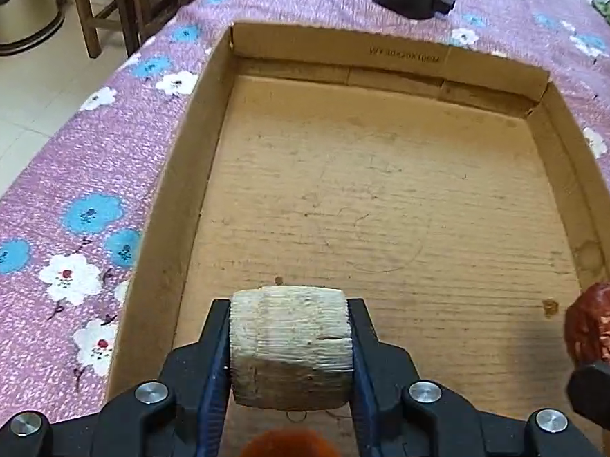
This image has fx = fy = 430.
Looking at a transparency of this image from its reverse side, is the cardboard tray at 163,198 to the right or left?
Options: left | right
right
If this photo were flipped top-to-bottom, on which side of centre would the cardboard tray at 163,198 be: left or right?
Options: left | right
left
